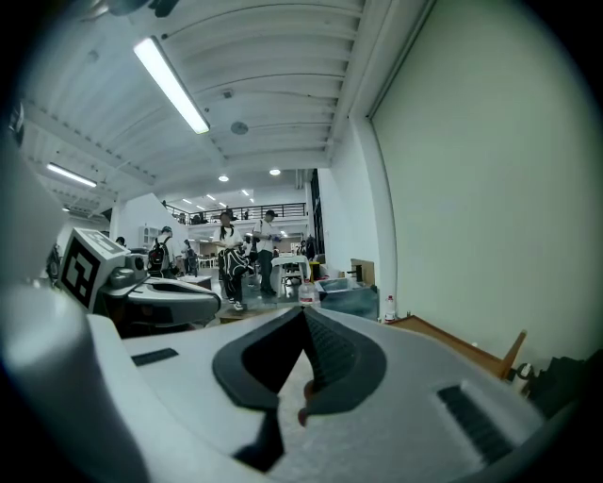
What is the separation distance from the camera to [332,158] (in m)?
2.38

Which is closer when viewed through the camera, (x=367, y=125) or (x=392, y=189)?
(x=392, y=189)

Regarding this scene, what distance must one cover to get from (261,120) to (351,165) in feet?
4.55

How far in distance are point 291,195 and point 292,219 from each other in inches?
31.89

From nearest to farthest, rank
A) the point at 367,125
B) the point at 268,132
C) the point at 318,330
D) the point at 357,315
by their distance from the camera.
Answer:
the point at 318,330 → the point at 357,315 → the point at 367,125 → the point at 268,132

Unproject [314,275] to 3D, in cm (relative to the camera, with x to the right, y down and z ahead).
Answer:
(24.2, 95.7, 342.3)

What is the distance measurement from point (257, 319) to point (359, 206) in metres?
1.63

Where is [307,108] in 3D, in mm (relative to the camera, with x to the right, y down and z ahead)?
(42, -1687, 1479)

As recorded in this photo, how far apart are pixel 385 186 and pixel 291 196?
3791 millimetres

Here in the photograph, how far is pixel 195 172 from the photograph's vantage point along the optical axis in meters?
2.25

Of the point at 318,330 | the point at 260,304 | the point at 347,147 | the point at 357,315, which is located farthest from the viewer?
the point at 260,304

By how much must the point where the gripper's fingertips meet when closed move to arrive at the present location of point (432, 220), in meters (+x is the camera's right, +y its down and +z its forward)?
(0.869, -0.166, 0.652)

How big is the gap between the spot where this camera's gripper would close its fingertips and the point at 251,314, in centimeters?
236.4

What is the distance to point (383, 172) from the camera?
4.029 feet

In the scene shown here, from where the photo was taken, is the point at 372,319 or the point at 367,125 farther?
the point at 367,125

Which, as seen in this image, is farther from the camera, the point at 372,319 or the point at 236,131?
the point at 236,131

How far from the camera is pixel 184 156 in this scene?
1.92 m

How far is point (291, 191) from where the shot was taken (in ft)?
15.43

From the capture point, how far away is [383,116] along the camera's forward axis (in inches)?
41.40

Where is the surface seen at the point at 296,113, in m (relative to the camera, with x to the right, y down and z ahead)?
(-0.110, -1.670, 1.564)

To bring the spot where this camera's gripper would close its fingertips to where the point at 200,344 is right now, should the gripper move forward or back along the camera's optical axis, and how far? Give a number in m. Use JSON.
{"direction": "back", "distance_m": 0.064}

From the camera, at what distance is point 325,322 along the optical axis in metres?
0.07

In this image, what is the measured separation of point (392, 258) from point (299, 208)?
3897 mm

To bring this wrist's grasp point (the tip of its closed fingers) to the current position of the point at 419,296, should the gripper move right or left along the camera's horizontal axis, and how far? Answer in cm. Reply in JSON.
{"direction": "right", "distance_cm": 88.3}

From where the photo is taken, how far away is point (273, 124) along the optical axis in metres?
1.70

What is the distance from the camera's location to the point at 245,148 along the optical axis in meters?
2.13

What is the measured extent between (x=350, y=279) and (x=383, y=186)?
1.05 m
